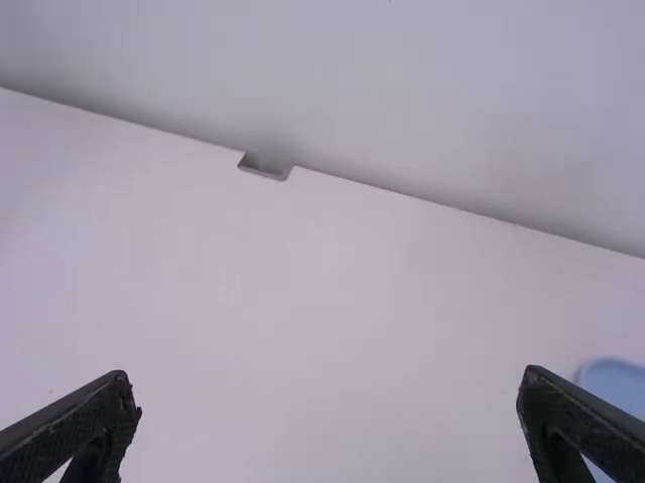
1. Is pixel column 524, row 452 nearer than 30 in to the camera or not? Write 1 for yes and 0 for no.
1
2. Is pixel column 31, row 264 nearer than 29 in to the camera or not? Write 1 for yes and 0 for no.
1
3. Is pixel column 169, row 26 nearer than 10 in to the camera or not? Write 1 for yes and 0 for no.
0
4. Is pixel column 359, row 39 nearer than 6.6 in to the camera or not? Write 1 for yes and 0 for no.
0
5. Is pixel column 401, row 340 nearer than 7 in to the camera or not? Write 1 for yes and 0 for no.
0
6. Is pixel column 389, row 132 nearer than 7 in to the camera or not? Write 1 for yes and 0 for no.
0
